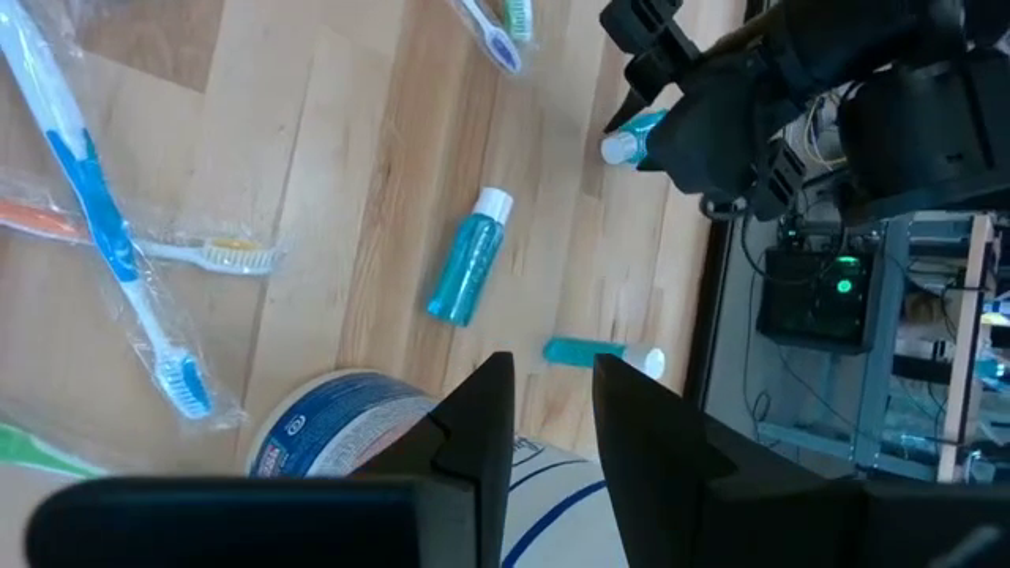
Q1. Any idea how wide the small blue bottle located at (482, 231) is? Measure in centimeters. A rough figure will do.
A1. It measures about 3 cm.

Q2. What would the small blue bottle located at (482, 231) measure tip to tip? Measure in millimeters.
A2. Probably 91 mm.

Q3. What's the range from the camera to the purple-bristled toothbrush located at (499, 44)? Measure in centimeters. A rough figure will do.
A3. Roughly 33 cm.

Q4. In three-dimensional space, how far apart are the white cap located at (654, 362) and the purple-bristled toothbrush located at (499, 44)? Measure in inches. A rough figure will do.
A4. Straight line: 9 in.

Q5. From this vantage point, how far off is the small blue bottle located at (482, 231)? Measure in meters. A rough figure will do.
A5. That's 0.32 m.

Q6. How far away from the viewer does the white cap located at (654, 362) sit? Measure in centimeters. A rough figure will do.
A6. Looks like 34 cm.

